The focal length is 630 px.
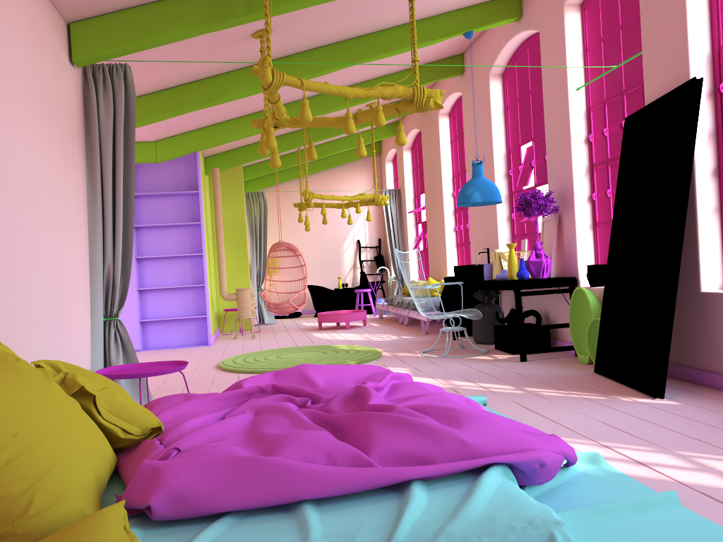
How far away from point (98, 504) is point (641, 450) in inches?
102

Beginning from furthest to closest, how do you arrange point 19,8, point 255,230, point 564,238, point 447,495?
point 255,230 > point 564,238 > point 19,8 > point 447,495

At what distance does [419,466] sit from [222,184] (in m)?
10.1

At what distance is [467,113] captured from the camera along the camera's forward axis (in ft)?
30.4

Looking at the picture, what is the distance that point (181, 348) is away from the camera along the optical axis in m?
9.37

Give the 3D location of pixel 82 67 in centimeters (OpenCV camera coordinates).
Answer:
(-219, -166, 492)

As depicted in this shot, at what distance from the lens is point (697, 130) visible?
4645 mm

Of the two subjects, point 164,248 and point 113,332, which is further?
point 164,248

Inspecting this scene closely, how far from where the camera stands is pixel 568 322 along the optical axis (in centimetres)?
667

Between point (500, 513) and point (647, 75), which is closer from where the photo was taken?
point (500, 513)

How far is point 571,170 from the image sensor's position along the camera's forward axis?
252 inches

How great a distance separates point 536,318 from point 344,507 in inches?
212

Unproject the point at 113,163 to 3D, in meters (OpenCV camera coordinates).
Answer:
(-1.98, -0.91, 4.98)

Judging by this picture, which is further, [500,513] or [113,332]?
[113,332]

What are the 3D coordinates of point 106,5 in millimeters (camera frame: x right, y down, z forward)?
(-1822, -1949, 4481)

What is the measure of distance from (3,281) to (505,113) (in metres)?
6.85

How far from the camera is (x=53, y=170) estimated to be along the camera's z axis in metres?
4.02

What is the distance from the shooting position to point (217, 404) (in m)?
3.08

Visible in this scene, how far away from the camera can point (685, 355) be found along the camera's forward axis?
15.9 ft

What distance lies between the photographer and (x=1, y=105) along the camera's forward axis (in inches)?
127

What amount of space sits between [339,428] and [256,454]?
1.33 feet

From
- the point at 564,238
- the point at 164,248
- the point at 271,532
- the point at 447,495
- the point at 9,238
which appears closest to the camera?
the point at 271,532

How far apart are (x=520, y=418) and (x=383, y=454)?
2.01 metres
